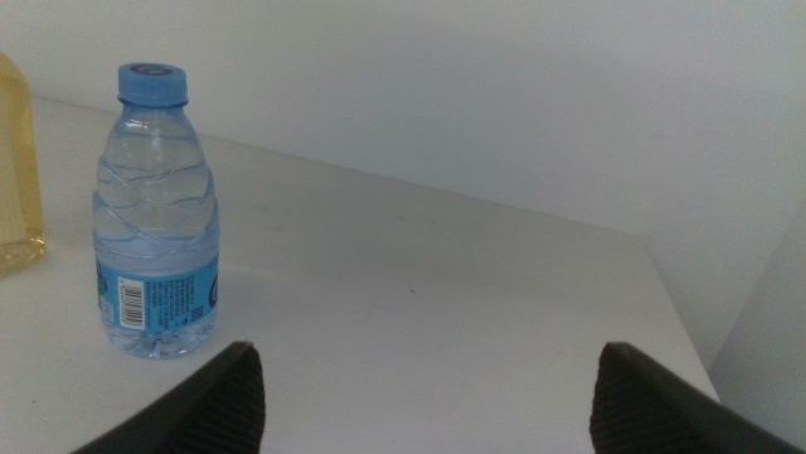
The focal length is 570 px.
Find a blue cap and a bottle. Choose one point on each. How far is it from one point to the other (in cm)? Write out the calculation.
Blue cap: at (153, 83), depth ≈ 28.2 cm
Bottle: at (155, 206), depth ≈ 30.2 cm
Offset in the image plane ≈ 6.0 cm
Depth offset = 30.2 - 28.2 = 2.0 cm
Total distance = sqrt(offset in the image plane^2 + depth offset^2) = sqrt(6.0^2 + 2.0^2) = 6.3 cm
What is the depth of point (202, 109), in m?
0.653
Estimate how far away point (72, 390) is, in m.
0.311
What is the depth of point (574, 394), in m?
0.390
